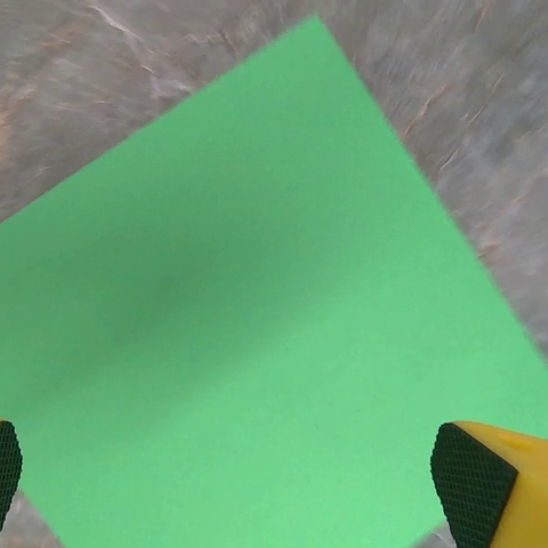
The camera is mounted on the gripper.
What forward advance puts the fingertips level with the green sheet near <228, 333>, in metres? 0.071
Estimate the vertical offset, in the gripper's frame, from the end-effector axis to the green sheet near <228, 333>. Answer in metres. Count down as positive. 0.020
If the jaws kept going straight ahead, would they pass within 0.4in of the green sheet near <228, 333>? no
